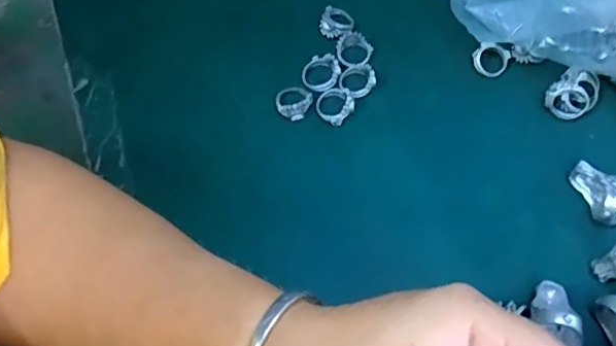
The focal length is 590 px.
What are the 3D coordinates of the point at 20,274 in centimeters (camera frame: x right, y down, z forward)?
(-11.9, 4.2, 25.5)

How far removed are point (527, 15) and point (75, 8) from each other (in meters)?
0.29

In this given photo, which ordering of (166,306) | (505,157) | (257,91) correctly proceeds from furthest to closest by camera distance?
(257,91) → (505,157) → (166,306)

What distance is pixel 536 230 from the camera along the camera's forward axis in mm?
310

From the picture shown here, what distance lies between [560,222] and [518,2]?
0.398 ft

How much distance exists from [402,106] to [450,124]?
3.0 centimetres

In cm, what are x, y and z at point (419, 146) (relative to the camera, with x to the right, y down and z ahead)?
(6.4, -1.5, 33.3)

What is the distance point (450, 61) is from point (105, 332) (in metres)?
0.25

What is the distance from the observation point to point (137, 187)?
1.134ft

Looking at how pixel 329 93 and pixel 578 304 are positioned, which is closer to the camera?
pixel 578 304

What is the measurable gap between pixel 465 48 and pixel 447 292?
0.20 metres

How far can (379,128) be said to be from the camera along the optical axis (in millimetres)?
343

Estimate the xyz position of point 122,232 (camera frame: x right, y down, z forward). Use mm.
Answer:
(-80, 25, 260)

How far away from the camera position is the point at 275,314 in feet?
0.74

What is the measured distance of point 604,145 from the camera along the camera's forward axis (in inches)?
12.86

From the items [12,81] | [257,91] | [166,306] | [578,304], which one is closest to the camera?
[166,306]

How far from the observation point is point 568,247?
0.998ft

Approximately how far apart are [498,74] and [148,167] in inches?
8.51

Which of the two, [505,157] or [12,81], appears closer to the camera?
[505,157]

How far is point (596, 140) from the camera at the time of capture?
32.8cm

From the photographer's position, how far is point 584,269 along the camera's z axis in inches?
11.74

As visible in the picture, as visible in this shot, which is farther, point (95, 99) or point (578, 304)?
point (95, 99)

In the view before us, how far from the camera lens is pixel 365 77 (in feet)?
1.17
